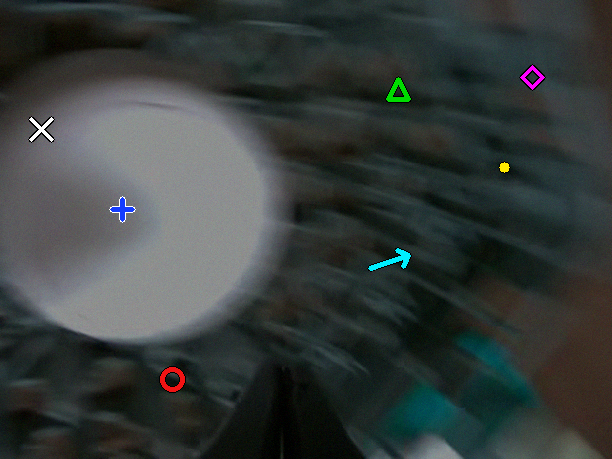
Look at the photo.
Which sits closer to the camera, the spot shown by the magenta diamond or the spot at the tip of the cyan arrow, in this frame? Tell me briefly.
The spot shown by the magenta diamond is closer.

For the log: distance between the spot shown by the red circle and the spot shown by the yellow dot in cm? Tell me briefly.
27.8 centimeters or so.

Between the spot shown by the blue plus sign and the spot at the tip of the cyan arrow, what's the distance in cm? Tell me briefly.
About 23.8 centimeters, straight-line.

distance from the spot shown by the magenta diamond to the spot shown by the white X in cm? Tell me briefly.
Close to 23.9 centimeters.

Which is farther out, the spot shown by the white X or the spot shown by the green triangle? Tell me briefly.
the spot shown by the green triangle

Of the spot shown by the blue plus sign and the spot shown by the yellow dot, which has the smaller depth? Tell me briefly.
The spot shown by the blue plus sign is closer to the camera.

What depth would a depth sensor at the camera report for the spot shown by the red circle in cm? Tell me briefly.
26.5 centimeters.

